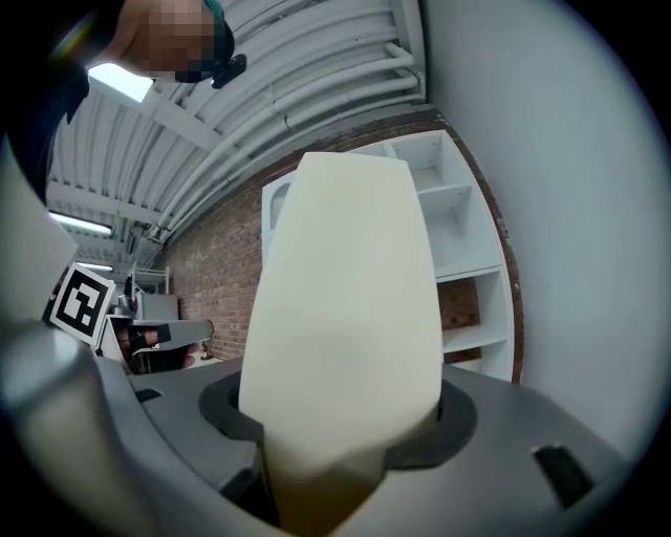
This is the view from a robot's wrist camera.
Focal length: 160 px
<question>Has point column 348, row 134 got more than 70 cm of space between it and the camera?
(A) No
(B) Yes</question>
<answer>B</answer>
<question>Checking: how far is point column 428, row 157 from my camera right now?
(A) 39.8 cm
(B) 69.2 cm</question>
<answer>B</answer>
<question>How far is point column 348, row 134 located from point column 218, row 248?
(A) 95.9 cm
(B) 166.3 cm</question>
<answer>B</answer>
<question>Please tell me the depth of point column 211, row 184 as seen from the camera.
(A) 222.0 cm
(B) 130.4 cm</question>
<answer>B</answer>
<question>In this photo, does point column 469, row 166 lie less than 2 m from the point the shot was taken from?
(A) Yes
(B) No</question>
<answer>A</answer>
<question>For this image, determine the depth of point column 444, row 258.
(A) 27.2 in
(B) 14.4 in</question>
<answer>A</answer>
